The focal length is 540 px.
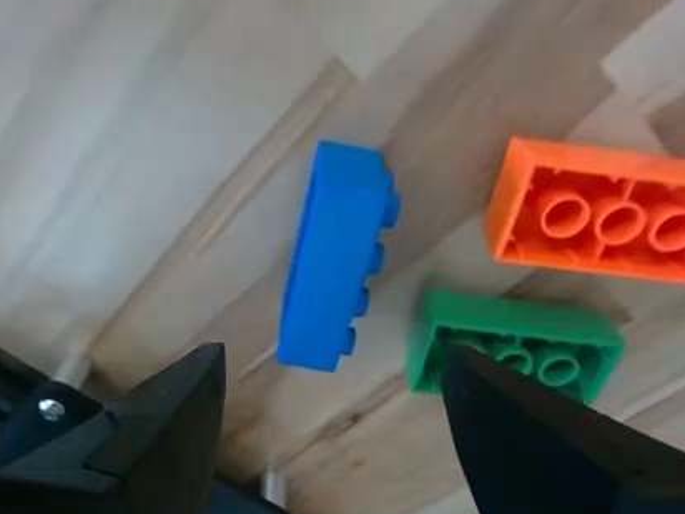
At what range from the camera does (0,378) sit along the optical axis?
0.673ft

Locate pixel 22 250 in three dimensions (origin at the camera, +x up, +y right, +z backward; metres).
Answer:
(0.003, -0.120, -0.191)

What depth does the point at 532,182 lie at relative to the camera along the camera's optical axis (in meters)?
0.159

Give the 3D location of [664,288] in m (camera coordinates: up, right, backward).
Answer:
(-0.012, 0.116, -0.205)

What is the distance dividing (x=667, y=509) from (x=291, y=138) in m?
0.144

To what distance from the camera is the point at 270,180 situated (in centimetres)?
18.1

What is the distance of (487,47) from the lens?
0.161 meters

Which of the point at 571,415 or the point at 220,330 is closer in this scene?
the point at 571,415

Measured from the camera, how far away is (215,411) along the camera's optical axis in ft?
0.306

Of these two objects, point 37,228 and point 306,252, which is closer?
point 306,252

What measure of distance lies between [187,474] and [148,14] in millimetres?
132

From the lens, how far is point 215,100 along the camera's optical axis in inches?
6.58

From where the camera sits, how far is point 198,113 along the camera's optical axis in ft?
0.554

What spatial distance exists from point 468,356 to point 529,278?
0.348 feet

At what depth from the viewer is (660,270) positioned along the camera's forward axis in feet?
0.562

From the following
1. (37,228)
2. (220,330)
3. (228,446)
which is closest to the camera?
(37,228)

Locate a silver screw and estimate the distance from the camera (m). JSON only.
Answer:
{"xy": [54, 410], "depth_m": 0.188}

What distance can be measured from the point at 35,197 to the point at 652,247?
202mm
